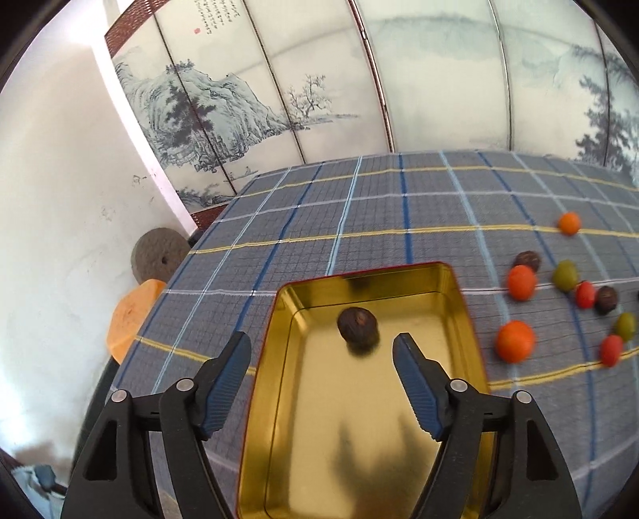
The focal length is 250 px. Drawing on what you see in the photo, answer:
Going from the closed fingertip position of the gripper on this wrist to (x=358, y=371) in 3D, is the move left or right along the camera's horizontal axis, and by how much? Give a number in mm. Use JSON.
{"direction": "right", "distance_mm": 35}

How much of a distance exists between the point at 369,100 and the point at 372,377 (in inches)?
35.27

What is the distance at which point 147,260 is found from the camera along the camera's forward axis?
126.2 centimetres

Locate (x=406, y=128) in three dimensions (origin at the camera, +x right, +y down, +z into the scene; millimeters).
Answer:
(314, -515, 749)

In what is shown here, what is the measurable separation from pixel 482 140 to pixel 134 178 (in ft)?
6.293

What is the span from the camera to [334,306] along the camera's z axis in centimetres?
27.0

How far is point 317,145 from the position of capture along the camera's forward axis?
1020mm

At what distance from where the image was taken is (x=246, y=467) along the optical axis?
0.131 m

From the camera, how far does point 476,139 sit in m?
0.683

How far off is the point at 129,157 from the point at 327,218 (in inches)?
63.35

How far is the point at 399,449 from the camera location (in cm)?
14.9

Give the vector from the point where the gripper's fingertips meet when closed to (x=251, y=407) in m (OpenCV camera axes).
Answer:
(-0.053, 0.072, 0.033)

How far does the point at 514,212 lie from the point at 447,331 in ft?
0.820

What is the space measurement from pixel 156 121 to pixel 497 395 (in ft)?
5.816

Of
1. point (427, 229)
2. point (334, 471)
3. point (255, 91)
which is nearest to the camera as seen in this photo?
point (334, 471)

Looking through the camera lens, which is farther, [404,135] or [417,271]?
[404,135]

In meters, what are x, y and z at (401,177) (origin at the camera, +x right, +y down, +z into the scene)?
(0.162, -0.185, 0.449)

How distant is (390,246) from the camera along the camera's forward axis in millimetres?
317

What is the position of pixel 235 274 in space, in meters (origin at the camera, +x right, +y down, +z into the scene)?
(-0.134, 0.007, 0.372)

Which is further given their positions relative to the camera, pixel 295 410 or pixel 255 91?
pixel 255 91

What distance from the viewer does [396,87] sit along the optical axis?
0.641 metres

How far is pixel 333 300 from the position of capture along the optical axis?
0.263m

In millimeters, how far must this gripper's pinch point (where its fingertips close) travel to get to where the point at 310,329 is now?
134

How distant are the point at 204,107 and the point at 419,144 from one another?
1.073m

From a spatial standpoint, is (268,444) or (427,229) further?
(427,229)

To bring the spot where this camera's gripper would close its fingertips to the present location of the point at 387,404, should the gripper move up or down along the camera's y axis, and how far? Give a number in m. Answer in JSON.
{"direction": "down", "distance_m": 0.080}

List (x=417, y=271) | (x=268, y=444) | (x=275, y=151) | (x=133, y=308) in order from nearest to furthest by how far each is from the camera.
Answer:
(x=268, y=444) → (x=417, y=271) → (x=133, y=308) → (x=275, y=151)
